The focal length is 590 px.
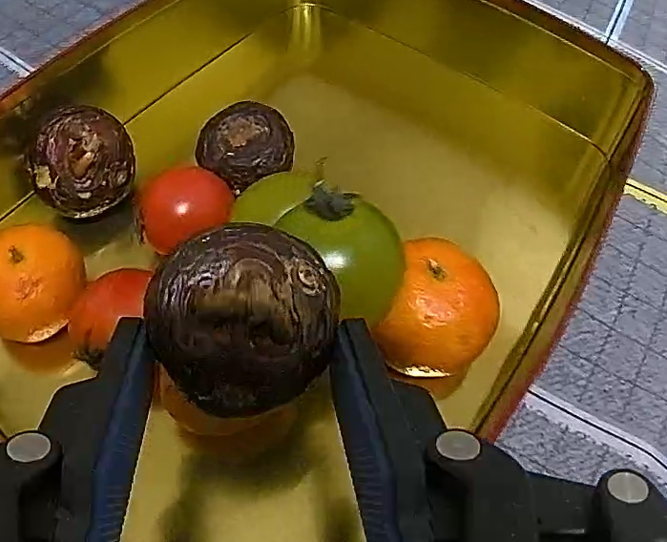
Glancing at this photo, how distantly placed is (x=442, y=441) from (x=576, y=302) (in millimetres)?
75

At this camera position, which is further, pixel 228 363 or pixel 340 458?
pixel 340 458

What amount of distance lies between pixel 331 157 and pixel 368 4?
8.7cm

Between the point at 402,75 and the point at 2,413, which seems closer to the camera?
the point at 2,413

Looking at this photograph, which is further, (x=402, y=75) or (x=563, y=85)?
(x=402, y=75)

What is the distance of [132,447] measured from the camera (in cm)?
9.1

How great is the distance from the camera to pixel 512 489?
0.074m

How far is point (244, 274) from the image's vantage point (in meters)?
0.108

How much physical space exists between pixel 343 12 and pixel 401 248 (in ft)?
0.543

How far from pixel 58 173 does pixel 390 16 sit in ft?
0.542

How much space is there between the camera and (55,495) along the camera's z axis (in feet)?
0.229

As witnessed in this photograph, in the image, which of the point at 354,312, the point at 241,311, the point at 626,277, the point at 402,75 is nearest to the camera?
the point at 241,311

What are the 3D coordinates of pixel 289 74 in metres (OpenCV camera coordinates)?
(-0.018, -0.086, 0.248)

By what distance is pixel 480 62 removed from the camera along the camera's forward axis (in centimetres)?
24.4

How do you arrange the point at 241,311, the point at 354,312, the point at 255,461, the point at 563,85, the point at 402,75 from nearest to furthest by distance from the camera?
the point at 241,311
the point at 354,312
the point at 255,461
the point at 563,85
the point at 402,75

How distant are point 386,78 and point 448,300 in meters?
0.131

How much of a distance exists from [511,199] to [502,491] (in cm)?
16.3

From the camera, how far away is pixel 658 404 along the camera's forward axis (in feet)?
0.584

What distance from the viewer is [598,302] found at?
19.9 cm

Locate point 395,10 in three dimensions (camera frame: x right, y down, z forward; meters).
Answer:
(0.031, -0.117, 0.249)

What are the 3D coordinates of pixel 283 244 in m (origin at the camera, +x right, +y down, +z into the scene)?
(-0.010, -0.005, 0.116)

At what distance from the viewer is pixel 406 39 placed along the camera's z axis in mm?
258

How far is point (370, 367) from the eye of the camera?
0.336 feet
